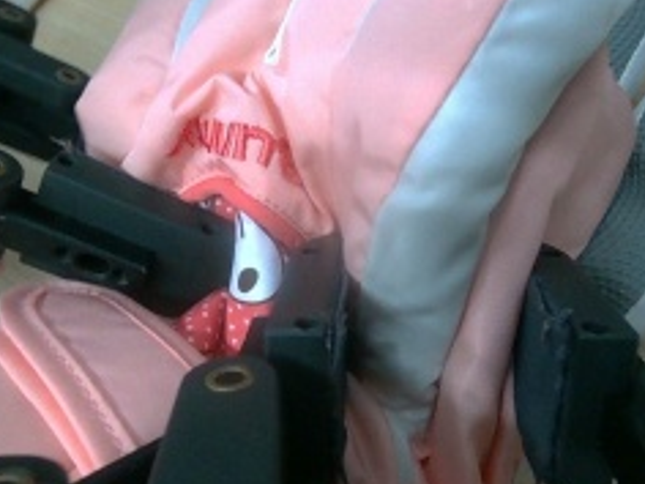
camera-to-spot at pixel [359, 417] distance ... 8 cm
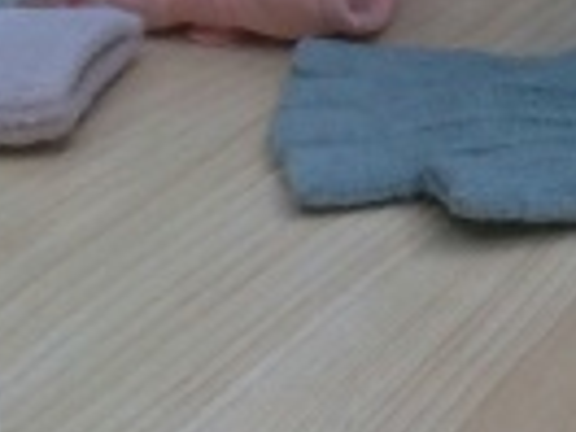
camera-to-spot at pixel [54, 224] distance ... 25 cm
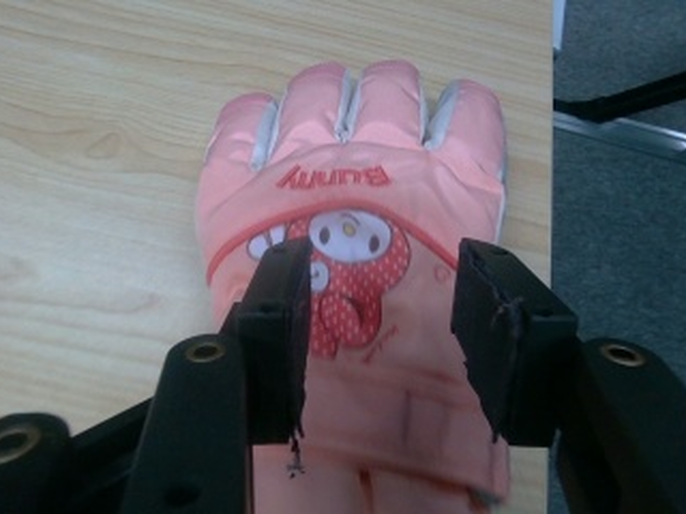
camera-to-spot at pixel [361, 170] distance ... 14 cm
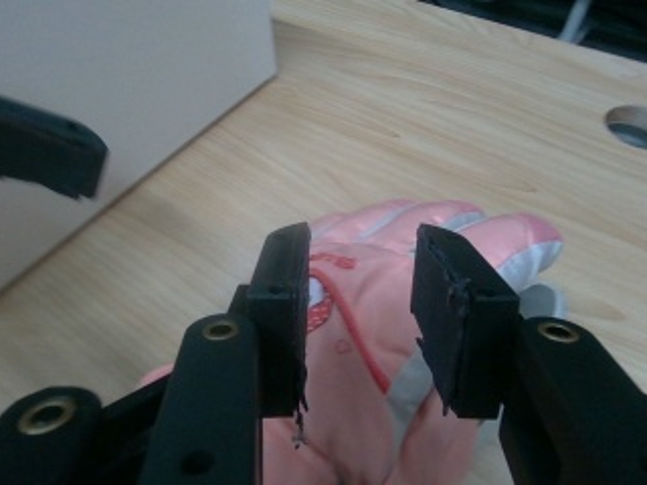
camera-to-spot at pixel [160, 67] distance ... 27 cm
